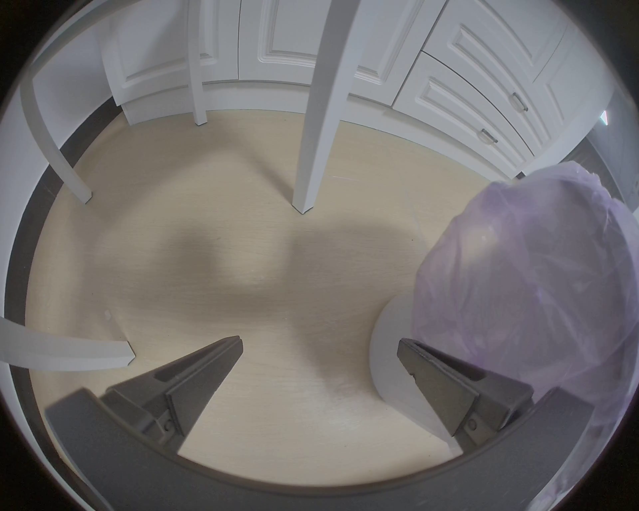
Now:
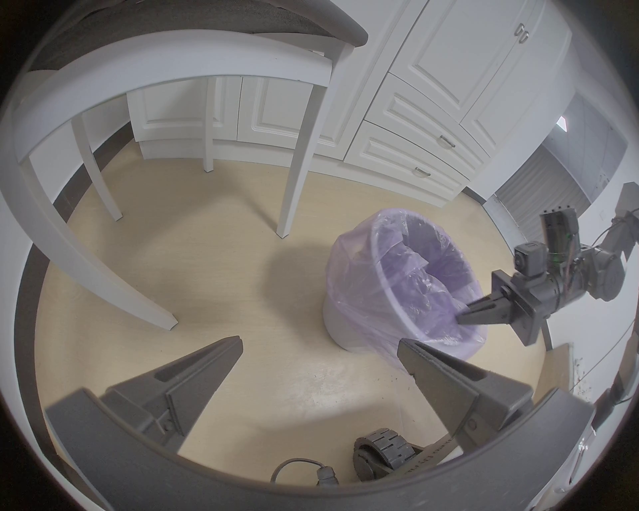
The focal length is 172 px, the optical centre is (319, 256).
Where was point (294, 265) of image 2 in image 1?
[321, 264]
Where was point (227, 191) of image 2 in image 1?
[221, 145]
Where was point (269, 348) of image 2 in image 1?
[274, 413]
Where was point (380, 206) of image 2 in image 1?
[440, 174]
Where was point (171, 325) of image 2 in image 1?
[125, 363]
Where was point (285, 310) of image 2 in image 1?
[303, 350]
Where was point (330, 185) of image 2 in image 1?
[373, 140]
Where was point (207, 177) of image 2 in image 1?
[197, 132]
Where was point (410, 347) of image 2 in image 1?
on the gripper
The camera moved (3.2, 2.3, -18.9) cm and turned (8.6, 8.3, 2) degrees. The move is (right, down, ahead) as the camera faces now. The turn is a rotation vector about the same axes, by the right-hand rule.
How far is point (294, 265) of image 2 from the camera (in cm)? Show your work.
In image 1: (321, 264)
Lens distortion: small
With the camera's turn undone = (321, 264) rotated by (-8.6, -8.3, -2) degrees = (296, 291)
Shift in y = 291 - 265 = 26 px
Pixels from centre = 291 - 256 = 35 px
Depth = (focal length · move down - pixels from centre · move ahead) / shift = (172 · 2.3 - 35 · (-18.9)) / 26 = (395.6 - (-661.5)) / 26 = 1057.1 / 26 = 40.7 cm
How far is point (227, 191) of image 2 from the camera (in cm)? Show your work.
In image 1: (221, 145)
Lens distortion: too large to triangulate
Depth ≈ 47.6 cm
